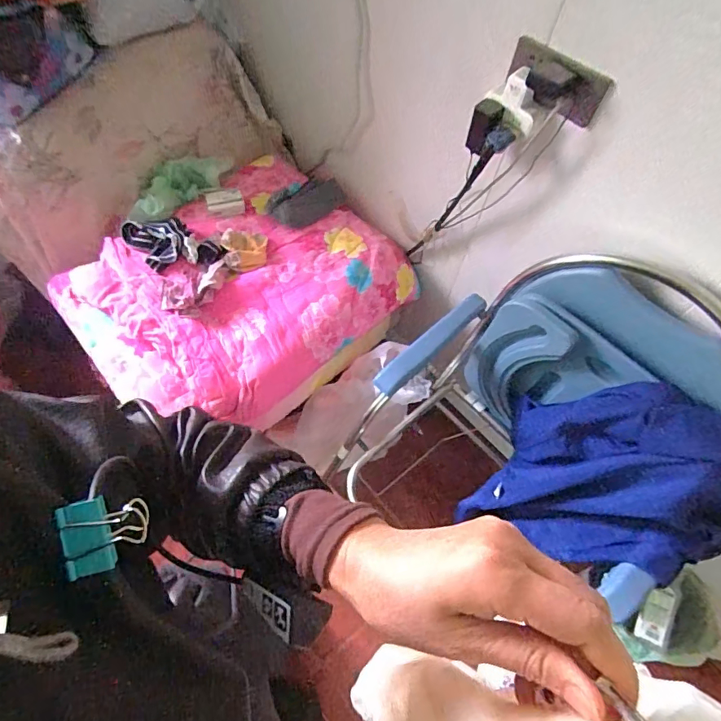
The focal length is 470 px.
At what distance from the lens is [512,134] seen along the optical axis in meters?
0.754

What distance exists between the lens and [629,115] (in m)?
0.663

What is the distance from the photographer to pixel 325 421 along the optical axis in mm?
1181

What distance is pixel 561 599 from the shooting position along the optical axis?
0.692 ft

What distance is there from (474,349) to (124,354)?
772 mm

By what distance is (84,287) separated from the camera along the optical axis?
1.020 metres

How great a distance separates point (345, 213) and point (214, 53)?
0.517 m

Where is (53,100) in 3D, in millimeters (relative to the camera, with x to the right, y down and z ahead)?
(-648, -547, 924)

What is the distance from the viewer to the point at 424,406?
112.2cm

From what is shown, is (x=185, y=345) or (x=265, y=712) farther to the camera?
(x=185, y=345)

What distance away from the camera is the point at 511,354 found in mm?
929

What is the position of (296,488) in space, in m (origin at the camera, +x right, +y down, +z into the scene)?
(-0.044, 0.086, 0.314)

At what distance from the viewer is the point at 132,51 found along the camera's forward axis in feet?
3.372

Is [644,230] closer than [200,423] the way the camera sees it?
No

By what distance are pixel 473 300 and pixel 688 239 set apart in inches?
14.12

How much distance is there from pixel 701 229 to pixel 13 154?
1276 millimetres

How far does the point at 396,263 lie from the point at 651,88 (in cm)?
64.4

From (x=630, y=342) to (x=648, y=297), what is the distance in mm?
84

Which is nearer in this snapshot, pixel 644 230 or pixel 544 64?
pixel 544 64

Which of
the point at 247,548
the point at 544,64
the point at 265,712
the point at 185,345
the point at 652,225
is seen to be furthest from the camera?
the point at 185,345

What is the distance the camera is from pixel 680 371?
0.814 meters

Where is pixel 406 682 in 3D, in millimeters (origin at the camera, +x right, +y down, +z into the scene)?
(36, 267, 397)

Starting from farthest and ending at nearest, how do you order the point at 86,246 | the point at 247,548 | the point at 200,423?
the point at 86,246, the point at 200,423, the point at 247,548
